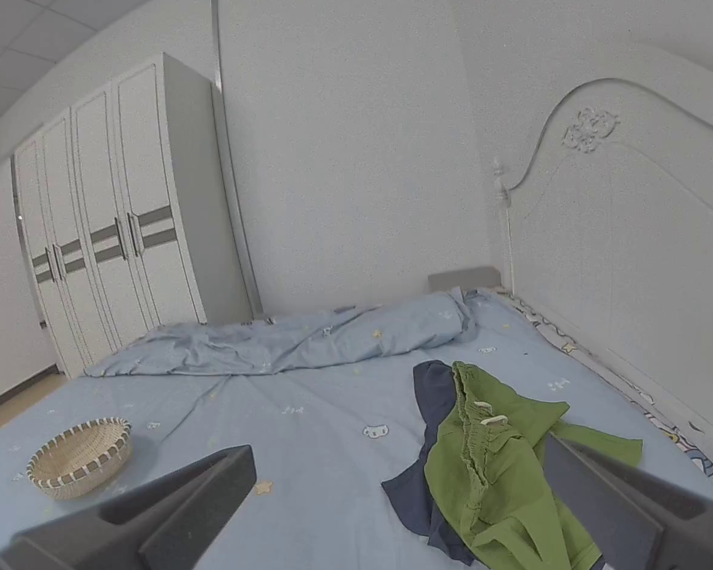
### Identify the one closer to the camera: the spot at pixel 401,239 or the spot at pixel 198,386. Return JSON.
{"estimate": "spot at pixel 198,386"}

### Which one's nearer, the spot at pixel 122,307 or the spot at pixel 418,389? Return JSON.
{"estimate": "spot at pixel 418,389"}

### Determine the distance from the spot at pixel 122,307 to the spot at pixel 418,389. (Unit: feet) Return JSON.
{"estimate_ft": 6.0}

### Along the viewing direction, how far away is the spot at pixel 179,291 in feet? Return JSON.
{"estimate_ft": 5.2}

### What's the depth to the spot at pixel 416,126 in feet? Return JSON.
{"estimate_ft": 5.6}

